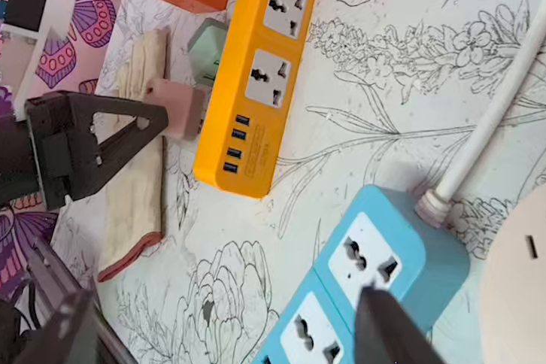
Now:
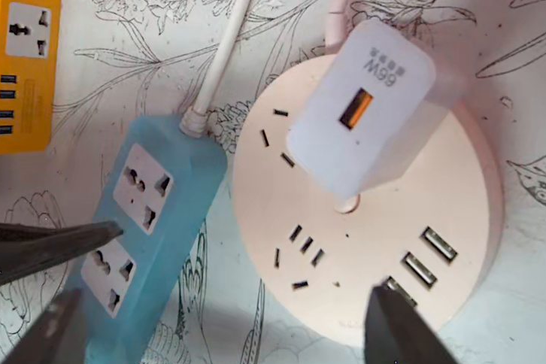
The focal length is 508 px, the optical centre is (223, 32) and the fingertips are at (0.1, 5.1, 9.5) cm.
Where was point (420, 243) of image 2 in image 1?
out of view
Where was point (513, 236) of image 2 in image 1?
out of view
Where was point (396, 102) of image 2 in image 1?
out of view
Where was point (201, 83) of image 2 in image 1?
[447, 167]
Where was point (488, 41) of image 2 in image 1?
out of view
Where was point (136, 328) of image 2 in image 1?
out of view
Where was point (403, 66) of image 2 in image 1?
out of view
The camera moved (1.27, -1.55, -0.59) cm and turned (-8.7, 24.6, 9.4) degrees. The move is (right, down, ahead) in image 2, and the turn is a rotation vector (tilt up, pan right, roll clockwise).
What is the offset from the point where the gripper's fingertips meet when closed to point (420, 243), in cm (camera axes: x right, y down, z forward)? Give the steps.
Match in image 1: out of view, so can't triangulate
Depth ≈ 18.9 cm
Right of the camera ≈ 7.3 cm
Down from the camera ≈ 7.3 cm
From the fingertips = (right, down, depth) - fingertips = (7.3, 7.3, 18.9) - (0.1, 5.1, 9.5) = (7.2, 2.2, 9.4) cm
Would the fingertips close on that exact spot? no
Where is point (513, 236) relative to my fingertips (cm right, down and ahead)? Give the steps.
Match in image 1: out of view, so can't triangulate
Depth ≈ 19.7 cm
Right of the camera ≈ 11.3 cm
Down from the camera ≈ 7.4 cm
From the fingertips = (right, down, depth) - fingertips = (11.3, 7.4, 19.7) - (0.1, 5.1, 9.5) = (11.2, 2.3, 10.2) cm
Would the fingertips close on that exact spot? no
